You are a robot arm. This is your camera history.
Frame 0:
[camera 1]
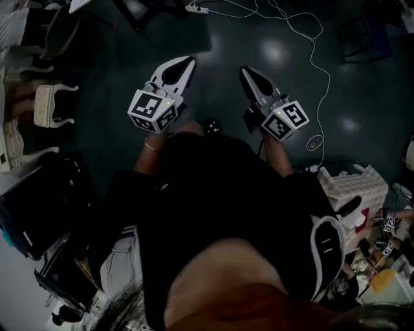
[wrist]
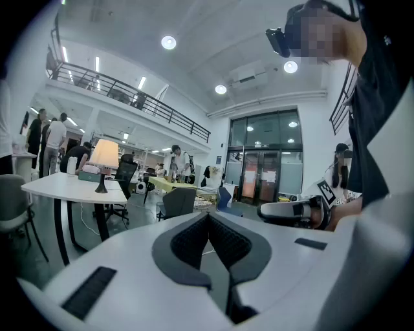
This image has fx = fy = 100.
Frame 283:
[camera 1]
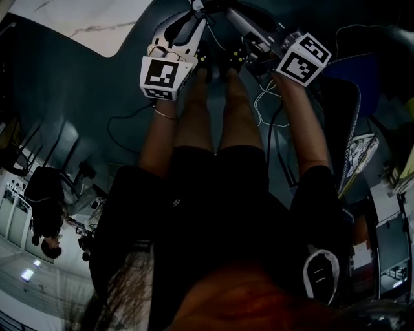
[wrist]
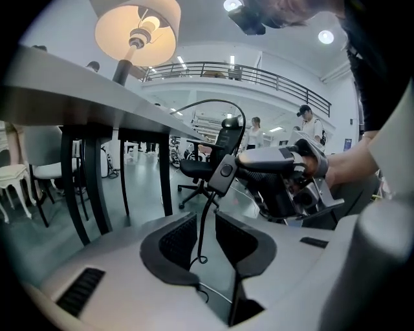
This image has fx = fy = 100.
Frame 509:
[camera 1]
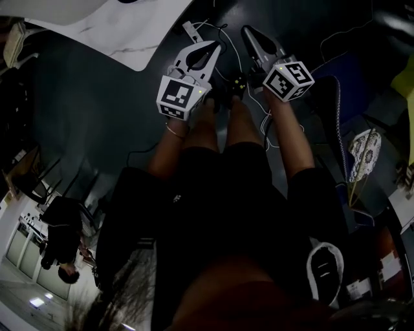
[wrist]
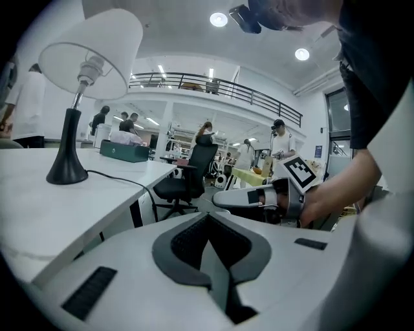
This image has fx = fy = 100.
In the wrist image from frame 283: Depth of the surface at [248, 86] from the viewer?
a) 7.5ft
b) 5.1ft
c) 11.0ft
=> a)
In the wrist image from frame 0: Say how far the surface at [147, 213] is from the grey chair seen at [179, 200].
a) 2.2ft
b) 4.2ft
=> b)
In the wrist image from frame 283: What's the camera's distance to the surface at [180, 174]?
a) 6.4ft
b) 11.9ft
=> a)
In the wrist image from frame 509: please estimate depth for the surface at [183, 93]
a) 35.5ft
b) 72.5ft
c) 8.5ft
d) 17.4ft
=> c)
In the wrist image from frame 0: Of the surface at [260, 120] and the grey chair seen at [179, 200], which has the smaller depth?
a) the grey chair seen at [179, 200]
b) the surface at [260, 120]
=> a)
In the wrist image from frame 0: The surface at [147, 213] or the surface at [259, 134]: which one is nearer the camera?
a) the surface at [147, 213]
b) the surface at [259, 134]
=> a)
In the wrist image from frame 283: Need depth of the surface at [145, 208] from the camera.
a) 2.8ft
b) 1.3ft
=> a)
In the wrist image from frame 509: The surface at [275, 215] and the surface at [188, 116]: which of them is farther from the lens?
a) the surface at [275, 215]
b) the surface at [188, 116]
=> b)
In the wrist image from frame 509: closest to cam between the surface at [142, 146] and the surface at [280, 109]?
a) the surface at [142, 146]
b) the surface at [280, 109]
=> a)
